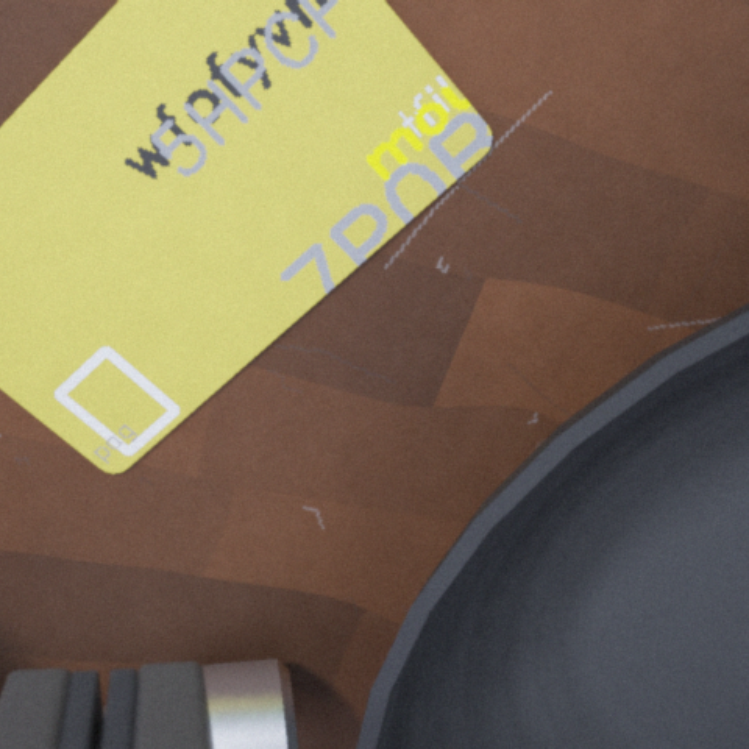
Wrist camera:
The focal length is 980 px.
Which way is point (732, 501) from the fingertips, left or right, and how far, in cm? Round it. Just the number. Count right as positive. 10
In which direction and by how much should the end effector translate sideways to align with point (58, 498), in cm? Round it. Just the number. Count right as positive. -2
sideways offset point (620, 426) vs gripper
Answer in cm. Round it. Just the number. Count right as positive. 7
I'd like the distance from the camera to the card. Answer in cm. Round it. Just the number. 15
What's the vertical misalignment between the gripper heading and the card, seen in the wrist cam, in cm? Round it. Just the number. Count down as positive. -2
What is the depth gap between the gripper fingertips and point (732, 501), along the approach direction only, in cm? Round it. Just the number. 8
